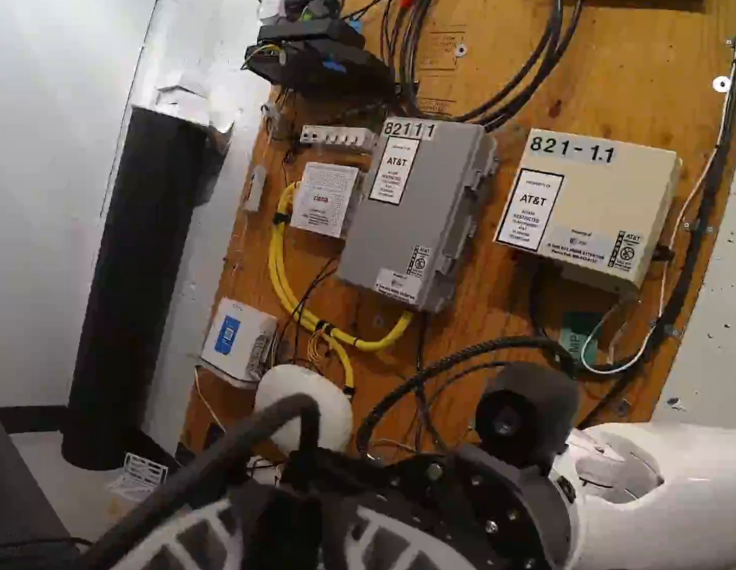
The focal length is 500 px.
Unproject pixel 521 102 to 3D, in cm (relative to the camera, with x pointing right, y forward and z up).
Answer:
(30.6, 103.3, 36.1)

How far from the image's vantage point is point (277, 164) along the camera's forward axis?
1417mm

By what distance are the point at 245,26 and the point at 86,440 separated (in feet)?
4.801

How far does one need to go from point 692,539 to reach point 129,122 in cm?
168.8

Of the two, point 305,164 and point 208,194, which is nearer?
point 305,164

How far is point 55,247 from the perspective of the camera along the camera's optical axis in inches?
59.87

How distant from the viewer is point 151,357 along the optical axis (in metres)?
1.602

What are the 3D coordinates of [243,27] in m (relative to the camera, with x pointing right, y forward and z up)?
(-0.389, 1.628, 0.847)

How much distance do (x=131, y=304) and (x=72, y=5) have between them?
0.949 m

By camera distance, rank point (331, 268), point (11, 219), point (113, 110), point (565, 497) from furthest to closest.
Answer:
point (113, 110) → point (11, 219) → point (331, 268) → point (565, 497)

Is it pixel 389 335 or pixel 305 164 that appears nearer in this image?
pixel 389 335

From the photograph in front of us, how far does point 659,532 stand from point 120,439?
5.489 feet

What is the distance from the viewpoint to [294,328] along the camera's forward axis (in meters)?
1.312

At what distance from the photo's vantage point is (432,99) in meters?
1.197

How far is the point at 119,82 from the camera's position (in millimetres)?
1587

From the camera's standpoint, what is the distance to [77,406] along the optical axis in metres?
1.493

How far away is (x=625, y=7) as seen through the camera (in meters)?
0.998

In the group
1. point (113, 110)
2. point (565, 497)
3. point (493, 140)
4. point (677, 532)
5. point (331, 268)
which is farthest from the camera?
point (113, 110)

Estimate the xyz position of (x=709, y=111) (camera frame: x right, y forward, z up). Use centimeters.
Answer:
(61.6, 89.5, 32.1)

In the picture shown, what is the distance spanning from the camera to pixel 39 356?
1.540 m

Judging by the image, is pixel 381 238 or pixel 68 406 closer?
pixel 381 238

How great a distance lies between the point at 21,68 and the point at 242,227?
814 millimetres

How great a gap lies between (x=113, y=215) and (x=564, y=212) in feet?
4.240
